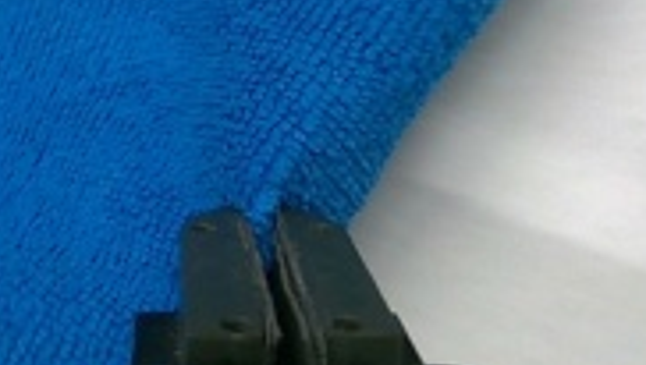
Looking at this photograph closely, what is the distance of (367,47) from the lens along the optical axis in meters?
0.108

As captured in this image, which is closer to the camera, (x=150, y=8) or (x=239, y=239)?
(x=239, y=239)

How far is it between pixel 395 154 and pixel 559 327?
3.9 cm

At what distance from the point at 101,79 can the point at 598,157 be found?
8.2cm

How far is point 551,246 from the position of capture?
0.423ft

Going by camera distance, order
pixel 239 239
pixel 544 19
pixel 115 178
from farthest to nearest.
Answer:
1. pixel 544 19
2. pixel 115 178
3. pixel 239 239

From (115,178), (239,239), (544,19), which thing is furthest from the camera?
(544,19)

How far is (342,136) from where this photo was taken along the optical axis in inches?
4.14

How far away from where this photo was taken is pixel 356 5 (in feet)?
0.367

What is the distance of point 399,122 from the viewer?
11.0 cm

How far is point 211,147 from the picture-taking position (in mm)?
110

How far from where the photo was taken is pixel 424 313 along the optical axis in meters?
0.127

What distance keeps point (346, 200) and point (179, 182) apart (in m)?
0.024

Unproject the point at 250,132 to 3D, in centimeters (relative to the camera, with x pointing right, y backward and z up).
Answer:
(-1.0, -10.8, 0.7)

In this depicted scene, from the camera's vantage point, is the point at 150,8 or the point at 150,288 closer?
the point at 150,288

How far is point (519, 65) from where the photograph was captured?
143mm

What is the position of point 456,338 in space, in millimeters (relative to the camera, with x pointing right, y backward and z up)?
(20, -125, -24)

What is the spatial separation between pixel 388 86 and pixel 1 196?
2.53 inches

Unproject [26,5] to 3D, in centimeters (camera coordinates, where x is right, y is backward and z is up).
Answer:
(-5.6, -14.0, 3.4)

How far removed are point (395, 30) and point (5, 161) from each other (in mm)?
67

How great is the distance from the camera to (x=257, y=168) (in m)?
0.105

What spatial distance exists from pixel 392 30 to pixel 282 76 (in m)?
0.016

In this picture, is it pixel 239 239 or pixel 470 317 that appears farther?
pixel 470 317
